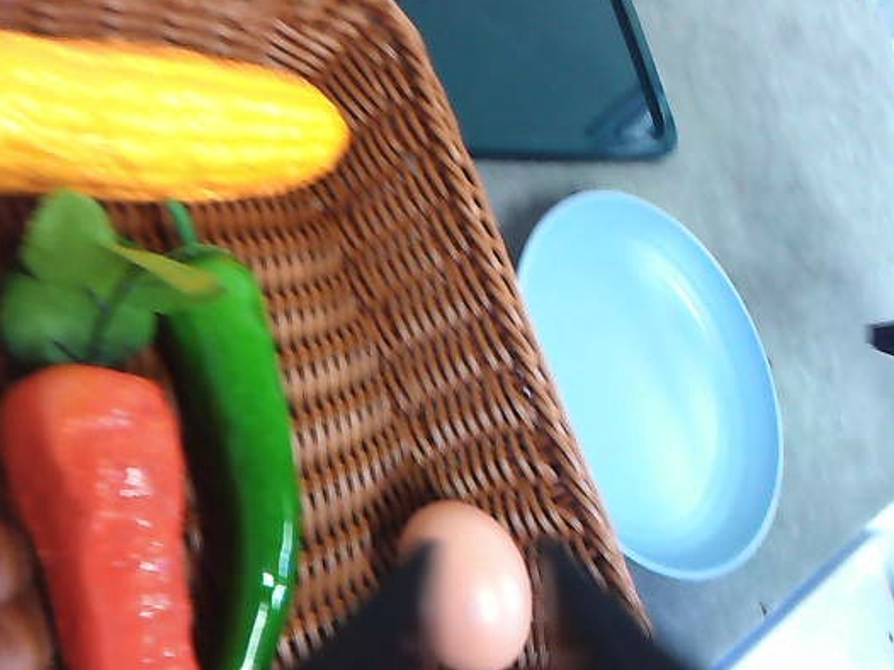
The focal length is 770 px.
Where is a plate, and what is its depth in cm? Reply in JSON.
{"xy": [648, 335], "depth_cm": 43.6}
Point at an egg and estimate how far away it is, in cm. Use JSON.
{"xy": [478, 592], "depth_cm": 25.3}
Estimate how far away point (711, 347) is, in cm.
47.1
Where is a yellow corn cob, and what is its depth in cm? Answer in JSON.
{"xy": [39, 114], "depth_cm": 20.0}
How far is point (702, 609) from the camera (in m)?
0.397
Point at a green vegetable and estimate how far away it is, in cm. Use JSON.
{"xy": [216, 344], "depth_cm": 22.9}
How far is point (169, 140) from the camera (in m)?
0.226
